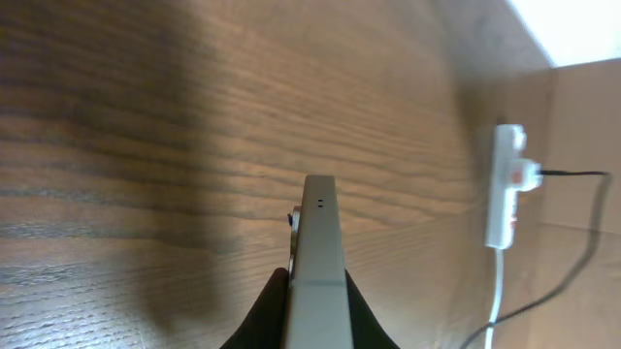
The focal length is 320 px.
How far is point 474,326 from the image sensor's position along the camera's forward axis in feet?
1.726

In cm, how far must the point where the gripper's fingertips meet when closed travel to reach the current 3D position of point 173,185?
10.6

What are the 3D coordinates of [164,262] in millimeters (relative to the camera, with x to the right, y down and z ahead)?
(-79, 47, 167)

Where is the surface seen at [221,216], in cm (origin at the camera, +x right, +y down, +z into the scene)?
(-5.4, 2.5, 18.8)

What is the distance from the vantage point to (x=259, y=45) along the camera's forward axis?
0.197m

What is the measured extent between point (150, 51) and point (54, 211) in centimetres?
8.5

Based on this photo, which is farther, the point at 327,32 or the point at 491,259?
the point at 491,259

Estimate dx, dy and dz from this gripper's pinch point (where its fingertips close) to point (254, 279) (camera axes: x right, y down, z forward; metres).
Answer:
(-0.038, 0.036, 0.113)

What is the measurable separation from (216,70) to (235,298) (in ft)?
0.456

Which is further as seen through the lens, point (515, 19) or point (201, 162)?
point (515, 19)

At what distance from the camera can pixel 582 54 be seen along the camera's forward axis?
0.733 metres

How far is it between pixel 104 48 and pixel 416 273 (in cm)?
35.5

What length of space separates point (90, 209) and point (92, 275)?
31mm

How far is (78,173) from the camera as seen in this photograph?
0.452 ft

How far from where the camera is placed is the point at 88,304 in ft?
0.473

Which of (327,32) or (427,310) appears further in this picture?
(427,310)

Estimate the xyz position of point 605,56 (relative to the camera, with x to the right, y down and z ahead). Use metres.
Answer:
(0.686, -0.277, 0.732)

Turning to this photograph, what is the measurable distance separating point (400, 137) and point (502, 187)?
0.298 meters

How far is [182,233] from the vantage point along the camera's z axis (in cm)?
17.2

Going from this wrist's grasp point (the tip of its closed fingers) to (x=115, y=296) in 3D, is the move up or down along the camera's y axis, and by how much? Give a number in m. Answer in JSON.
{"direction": "down", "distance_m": 0.025}

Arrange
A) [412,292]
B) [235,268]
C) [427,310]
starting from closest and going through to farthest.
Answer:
[235,268], [412,292], [427,310]

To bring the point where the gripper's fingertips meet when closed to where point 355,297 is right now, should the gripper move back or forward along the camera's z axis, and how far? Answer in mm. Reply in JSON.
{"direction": "back", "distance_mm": 22}

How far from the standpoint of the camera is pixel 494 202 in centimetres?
51.8

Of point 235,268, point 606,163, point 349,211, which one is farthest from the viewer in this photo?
point 606,163

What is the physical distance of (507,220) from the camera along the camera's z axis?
0.521m

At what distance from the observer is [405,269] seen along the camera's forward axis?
0.346m
